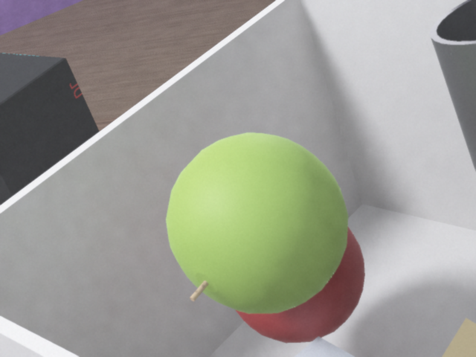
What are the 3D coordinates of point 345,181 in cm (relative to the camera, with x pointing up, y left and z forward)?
(-0.2, -7.4, 65.3)

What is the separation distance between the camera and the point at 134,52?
3.27 metres

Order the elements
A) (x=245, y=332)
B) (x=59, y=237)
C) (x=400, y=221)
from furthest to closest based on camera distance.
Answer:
(x=400, y=221) → (x=245, y=332) → (x=59, y=237)

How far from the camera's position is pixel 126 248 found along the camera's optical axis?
20.71 inches

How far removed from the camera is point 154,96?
1.718 ft

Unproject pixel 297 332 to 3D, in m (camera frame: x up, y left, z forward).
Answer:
(-0.078, -0.030, 0.477)

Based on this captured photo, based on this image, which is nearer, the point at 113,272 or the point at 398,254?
the point at 113,272

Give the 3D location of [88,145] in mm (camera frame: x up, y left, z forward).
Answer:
(17, 79, 498)

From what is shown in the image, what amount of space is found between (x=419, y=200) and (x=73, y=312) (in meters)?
0.25

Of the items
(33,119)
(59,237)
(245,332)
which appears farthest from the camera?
(245,332)

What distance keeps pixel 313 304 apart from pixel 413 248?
0.540ft

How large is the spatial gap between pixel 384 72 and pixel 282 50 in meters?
0.06

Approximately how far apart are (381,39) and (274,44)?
0.07m

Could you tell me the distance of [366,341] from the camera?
1.819 ft

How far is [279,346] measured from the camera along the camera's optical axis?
22.63 inches

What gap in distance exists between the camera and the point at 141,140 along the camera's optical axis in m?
0.52

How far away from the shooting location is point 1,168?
1.705ft

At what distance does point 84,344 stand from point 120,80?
263.2cm

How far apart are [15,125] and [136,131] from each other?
68 mm

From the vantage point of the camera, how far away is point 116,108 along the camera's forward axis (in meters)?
2.93

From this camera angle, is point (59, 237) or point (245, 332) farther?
point (245, 332)

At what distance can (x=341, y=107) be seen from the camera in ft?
2.05

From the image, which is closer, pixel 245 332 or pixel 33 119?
pixel 33 119
